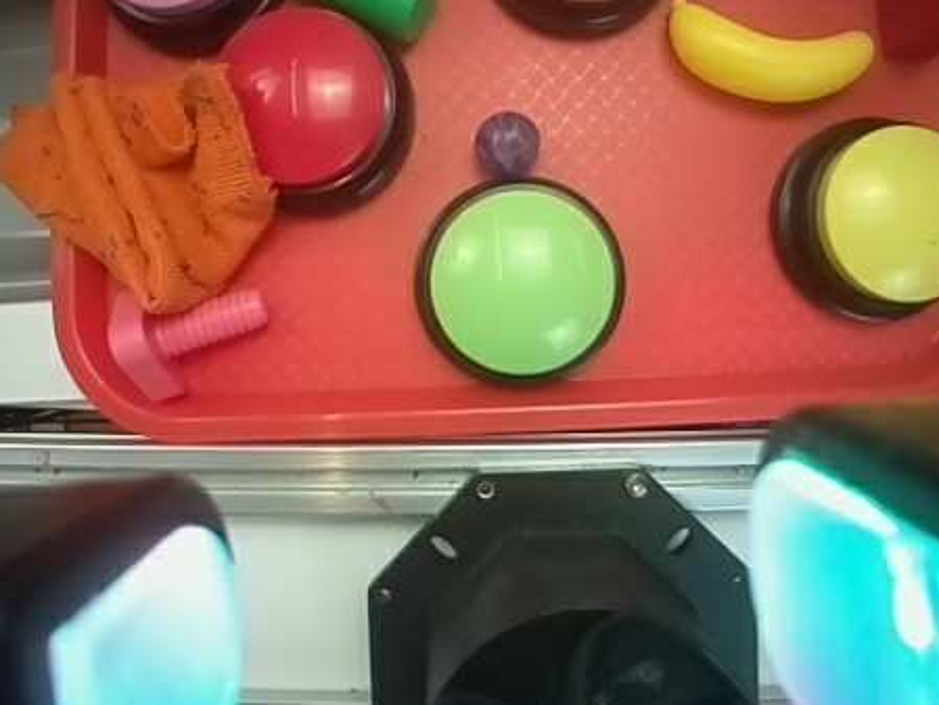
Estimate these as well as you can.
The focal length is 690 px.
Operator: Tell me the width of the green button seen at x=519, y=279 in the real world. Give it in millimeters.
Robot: About 81 mm.
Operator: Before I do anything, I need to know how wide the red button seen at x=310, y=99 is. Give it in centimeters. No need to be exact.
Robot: About 6 cm.
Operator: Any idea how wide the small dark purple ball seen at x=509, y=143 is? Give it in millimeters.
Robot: About 26 mm.
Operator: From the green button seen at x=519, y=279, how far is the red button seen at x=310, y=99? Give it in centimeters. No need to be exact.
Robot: About 11 cm.
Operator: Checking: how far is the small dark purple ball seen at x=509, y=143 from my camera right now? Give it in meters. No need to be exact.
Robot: About 0.28 m.
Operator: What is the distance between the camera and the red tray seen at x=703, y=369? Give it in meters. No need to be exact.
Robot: About 0.30 m.
